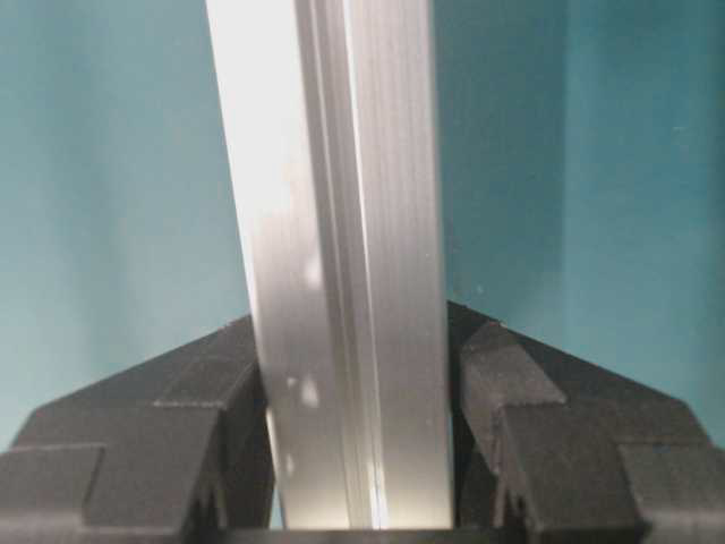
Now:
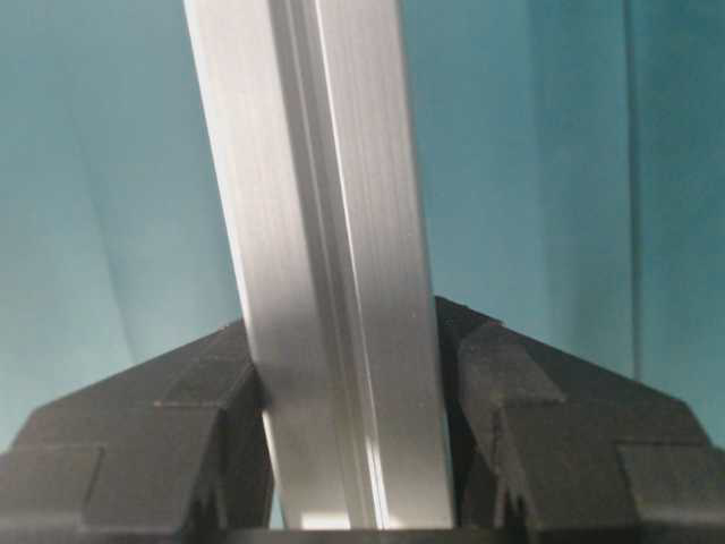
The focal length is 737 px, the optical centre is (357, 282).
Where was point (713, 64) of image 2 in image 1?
out of view
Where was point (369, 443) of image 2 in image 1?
moved
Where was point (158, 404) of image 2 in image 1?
on the gripper
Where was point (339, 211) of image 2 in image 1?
moved
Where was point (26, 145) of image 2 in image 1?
out of view
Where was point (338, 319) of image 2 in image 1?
moved
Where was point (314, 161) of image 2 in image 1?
moved
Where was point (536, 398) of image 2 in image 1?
on the gripper
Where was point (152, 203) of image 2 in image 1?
out of view
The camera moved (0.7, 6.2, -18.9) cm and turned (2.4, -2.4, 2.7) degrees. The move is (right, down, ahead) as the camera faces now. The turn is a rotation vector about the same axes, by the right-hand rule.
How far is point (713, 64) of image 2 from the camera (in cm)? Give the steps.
Match in image 1: out of view, so can't triangulate
Estimated depth ~ 41.5 cm
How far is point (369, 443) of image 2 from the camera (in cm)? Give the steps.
Match in image 1: it moved, so can't triangulate
Estimated depth ~ 12.7 cm
